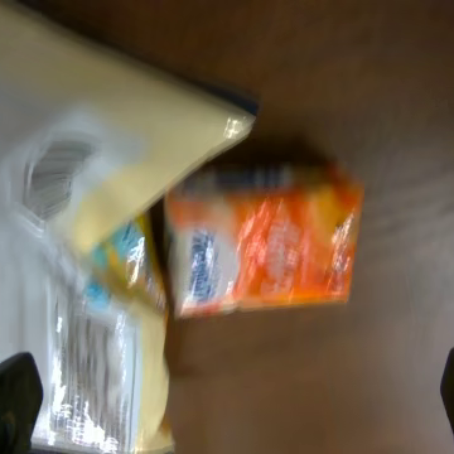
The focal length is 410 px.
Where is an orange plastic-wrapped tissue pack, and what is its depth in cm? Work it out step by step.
Location: (264, 221)
Edges: (170, 245), (356, 231)
Span in the image = sqrt((356 - 170)^2 + (245 - 231)^2) = 187 px
Physical span ≈ 7.1 cm
Distance = focal length * physical span / span in the image = 410 * 7.1 / 187 = 15.6 cm
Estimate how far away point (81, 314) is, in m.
0.146
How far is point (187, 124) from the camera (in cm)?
10.7
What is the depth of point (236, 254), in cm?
15.4
